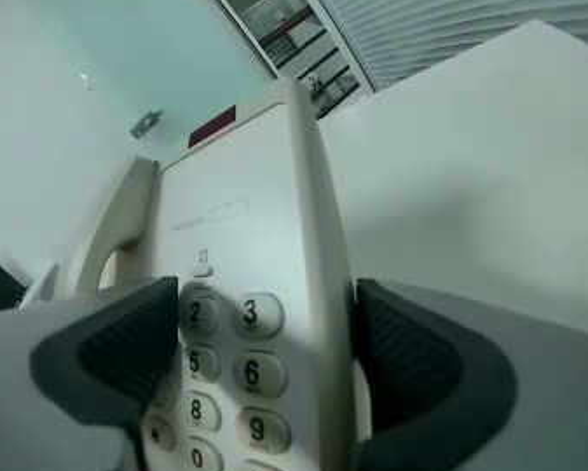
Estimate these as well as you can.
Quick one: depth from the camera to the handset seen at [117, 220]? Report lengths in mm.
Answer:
It's about 115 millimetres away.
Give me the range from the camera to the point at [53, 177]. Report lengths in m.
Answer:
I'd say 1.155 metres.
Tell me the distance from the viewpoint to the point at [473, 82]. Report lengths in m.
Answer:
Estimated at 0.242 metres.
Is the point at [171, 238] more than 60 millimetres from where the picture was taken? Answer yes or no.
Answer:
Yes
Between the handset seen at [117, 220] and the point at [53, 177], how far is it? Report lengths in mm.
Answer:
Around 1681 millimetres, point to point.
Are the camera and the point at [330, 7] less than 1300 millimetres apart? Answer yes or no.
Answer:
Yes
